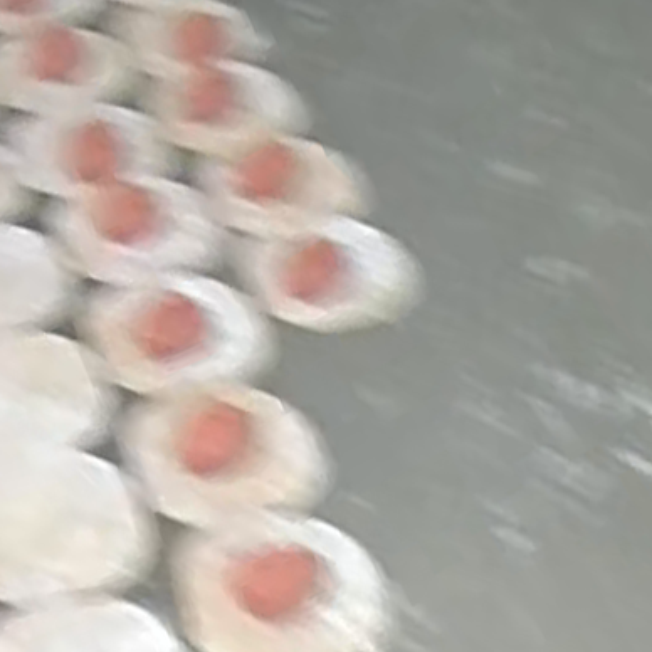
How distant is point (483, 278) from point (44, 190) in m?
0.252

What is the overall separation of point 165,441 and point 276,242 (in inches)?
5.99

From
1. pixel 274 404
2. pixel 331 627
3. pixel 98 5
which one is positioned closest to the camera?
pixel 331 627

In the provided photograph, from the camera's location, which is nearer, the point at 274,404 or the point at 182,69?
the point at 274,404

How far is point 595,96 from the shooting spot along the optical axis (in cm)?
80.8

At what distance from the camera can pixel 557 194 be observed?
76.7cm

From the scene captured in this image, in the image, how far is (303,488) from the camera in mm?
618

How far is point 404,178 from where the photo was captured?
763 mm

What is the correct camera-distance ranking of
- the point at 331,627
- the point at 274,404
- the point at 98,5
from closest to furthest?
the point at 331,627 < the point at 274,404 < the point at 98,5

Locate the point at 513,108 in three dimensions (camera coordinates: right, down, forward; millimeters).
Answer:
(112, -131, 801)

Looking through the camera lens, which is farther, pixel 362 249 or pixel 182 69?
pixel 182 69

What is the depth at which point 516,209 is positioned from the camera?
0.755 meters

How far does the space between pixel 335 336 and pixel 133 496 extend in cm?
14.3

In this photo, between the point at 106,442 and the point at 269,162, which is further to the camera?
the point at 269,162

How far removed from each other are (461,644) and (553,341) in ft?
0.606

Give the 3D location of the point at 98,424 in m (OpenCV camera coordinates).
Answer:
(-0.113, 0.049, 0.632)

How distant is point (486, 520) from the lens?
620 millimetres

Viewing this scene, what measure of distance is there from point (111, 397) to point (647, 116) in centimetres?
36.8

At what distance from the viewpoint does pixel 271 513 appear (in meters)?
0.603

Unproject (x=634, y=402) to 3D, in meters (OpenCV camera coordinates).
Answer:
(0.154, 0.039, 0.672)

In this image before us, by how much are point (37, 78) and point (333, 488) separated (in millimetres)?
344

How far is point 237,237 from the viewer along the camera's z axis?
73.4 cm

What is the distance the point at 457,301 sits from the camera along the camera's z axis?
2.325 feet
